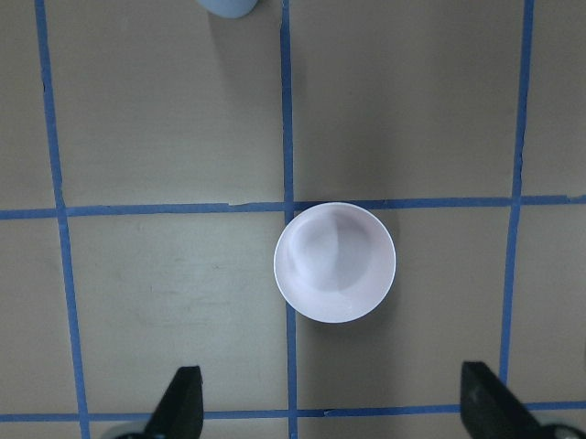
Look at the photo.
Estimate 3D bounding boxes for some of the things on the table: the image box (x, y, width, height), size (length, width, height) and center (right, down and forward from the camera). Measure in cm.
- white bowl: [274, 202, 122, 121], [11.8, 11.5, 4.1], [4.1, 4.2, 43.9] cm

